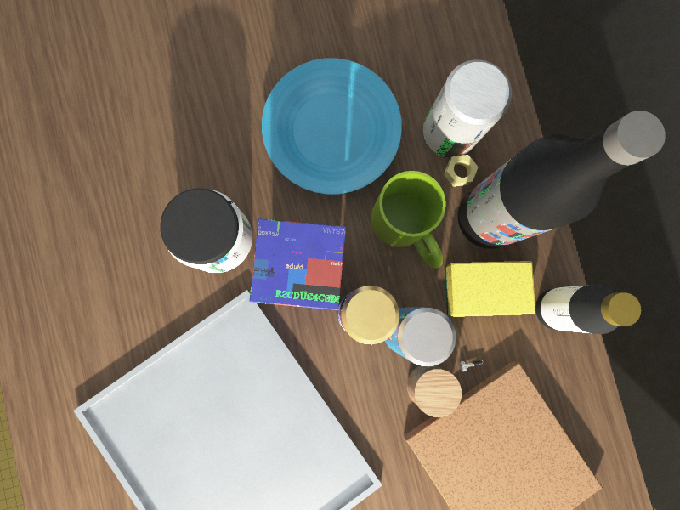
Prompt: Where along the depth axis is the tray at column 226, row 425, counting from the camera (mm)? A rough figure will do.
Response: 591mm

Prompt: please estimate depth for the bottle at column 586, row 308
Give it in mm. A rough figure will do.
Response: 508mm

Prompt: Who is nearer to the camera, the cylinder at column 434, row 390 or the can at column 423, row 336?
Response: The can

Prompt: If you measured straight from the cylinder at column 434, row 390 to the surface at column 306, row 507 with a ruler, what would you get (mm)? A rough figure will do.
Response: 195mm

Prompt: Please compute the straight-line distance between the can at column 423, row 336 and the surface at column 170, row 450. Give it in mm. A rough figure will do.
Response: 318mm

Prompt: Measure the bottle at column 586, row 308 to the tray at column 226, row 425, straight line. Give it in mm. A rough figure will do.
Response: 397mm

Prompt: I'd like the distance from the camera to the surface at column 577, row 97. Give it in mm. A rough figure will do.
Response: 1036mm

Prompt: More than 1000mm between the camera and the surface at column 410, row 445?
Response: No

